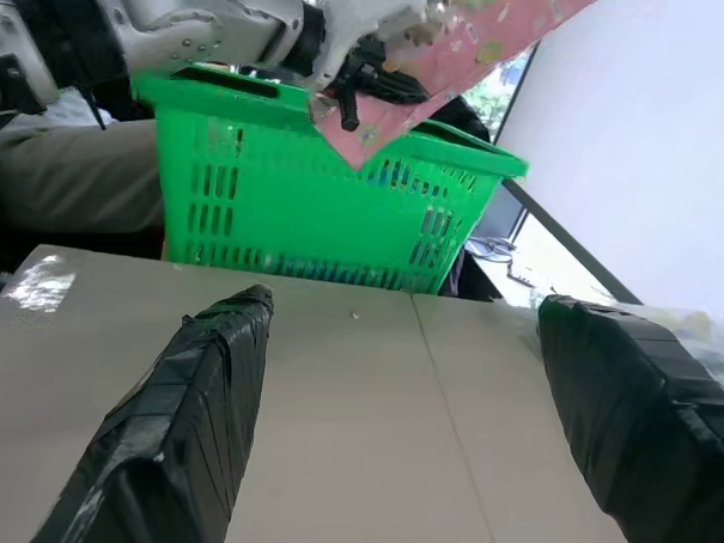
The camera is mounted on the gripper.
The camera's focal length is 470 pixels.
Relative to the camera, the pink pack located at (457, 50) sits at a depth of 0.340 meters.
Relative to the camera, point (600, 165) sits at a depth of 0.803 meters.
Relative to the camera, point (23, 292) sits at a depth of 0.385 meters.
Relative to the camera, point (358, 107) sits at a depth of 0.343 meters.
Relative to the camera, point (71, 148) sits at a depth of 0.822 meters.
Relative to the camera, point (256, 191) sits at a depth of 0.447 meters.
